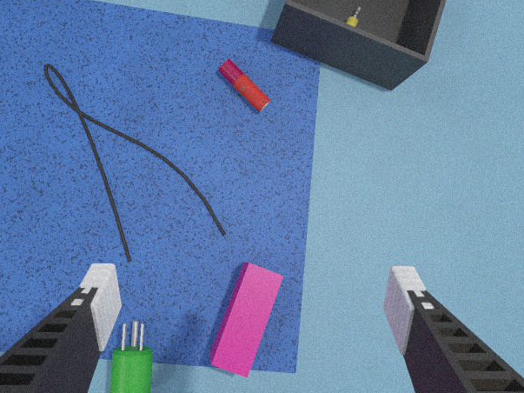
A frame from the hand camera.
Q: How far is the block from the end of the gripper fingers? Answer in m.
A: It's 0.192 meters.
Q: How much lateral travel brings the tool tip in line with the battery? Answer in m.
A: Roughly 0.007 meters left.
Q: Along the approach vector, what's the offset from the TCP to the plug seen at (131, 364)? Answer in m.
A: 0.109 meters or so.
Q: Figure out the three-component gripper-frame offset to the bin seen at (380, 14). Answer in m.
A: 0.116 meters right, 0.056 meters up and 0.321 meters forward to get there.
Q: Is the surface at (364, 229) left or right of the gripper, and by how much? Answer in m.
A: My estimate is 0.096 meters right.
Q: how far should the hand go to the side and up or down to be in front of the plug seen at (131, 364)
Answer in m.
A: You'd go 0.085 meters left and 0.159 meters down.
